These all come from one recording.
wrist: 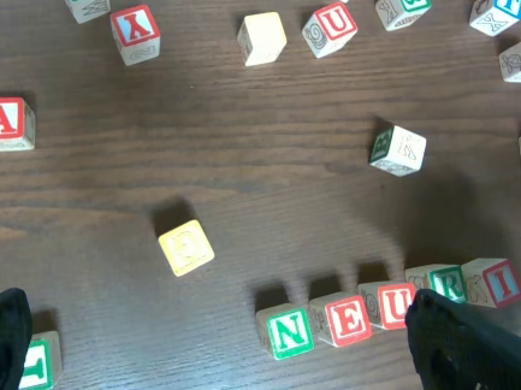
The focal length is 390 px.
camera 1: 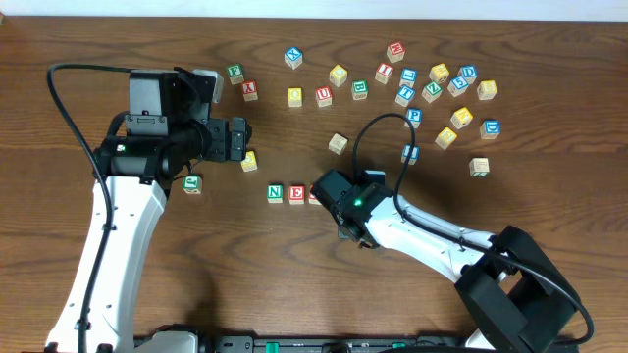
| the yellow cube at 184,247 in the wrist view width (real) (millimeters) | 30 |
